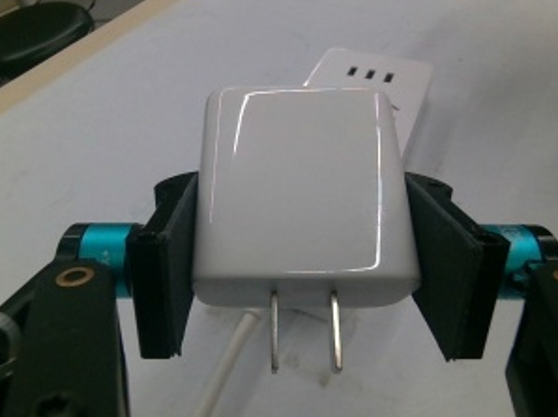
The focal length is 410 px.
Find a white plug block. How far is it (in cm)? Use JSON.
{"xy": [304, 236], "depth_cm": 9.2}
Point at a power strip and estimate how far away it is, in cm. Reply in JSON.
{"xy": [349, 68], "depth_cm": 31.6}
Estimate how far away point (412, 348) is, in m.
0.204
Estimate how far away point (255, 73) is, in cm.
37.6
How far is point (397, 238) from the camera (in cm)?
9.0
